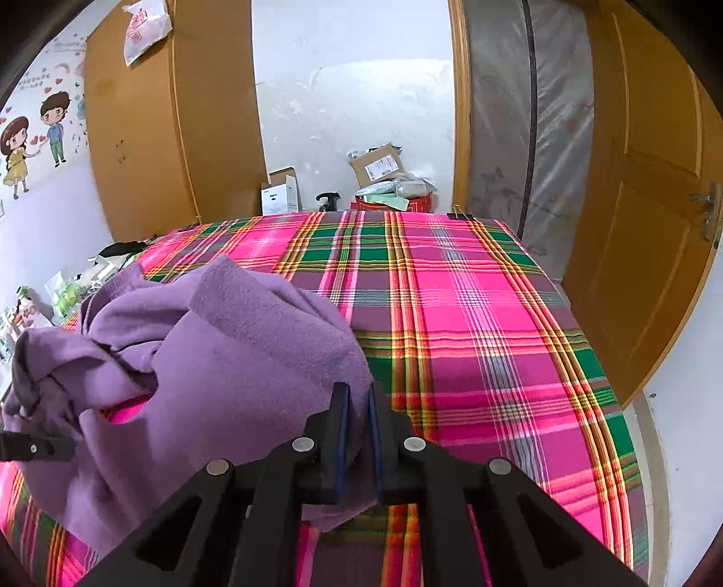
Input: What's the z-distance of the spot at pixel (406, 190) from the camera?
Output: 994 mm
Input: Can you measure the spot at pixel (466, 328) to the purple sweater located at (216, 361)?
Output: 203 mm
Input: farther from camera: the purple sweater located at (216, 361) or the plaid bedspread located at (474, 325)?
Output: the plaid bedspread
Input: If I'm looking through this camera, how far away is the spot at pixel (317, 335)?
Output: 117 mm
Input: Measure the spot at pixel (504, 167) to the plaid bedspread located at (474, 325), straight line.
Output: 1474 mm
